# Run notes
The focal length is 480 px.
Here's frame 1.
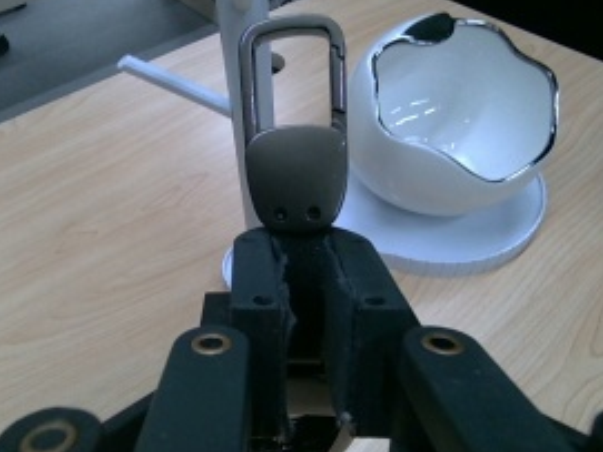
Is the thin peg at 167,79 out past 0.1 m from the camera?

Yes

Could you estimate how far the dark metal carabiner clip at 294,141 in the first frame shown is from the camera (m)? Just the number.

0.111

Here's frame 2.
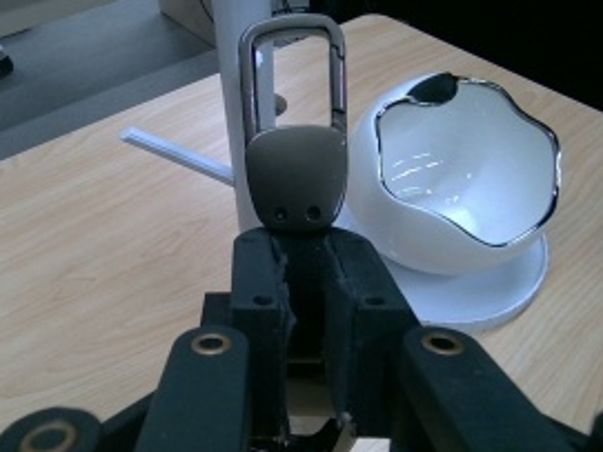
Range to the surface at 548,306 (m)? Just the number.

0.345

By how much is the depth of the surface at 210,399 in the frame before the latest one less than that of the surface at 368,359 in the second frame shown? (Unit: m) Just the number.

0.022

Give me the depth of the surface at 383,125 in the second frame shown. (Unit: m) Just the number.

0.326

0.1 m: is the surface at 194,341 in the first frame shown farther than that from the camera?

No

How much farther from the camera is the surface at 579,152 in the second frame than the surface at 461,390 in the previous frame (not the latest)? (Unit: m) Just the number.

0.395

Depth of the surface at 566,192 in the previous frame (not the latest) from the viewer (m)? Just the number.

0.383

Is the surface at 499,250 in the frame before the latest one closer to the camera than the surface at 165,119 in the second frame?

Yes

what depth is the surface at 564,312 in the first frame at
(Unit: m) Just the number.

0.315

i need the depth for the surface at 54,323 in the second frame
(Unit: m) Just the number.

0.314

